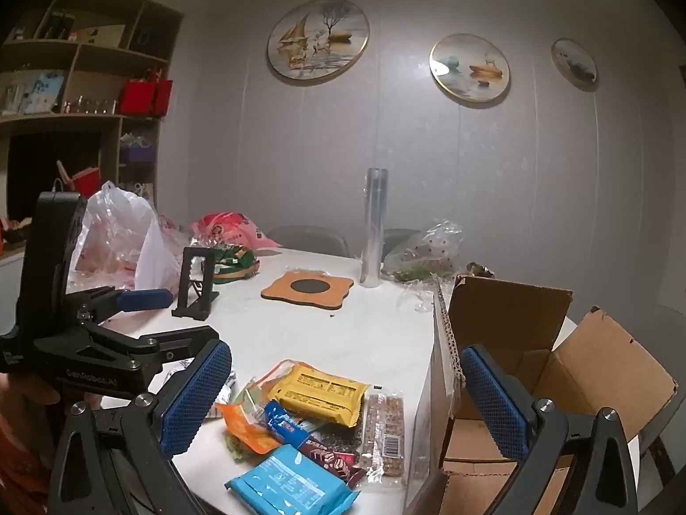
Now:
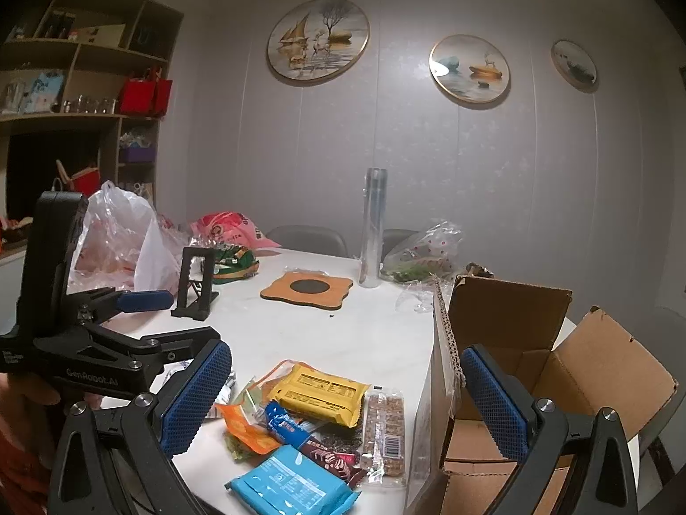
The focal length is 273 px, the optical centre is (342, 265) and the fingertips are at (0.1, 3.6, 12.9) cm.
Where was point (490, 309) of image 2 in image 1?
[492, 307]
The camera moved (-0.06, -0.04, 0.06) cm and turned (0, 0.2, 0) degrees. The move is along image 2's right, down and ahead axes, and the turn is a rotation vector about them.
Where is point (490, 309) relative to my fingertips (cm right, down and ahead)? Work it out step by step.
Match in image 1: (492, 307)
Lens distortion: too large to triangulate
Estimated depth ≈ 22.3 cm
Right of the camera ≈ 13.7 cm
Down from the camera ≈ 4.0 cm
Offset = (right, down, depth) - fingertips = (13.7, 4.0, 22.3) - (0.1, 3.6, 12.9) = (13.6, 0.4, 9.4) cm
Is that point where the fingertips would close? no
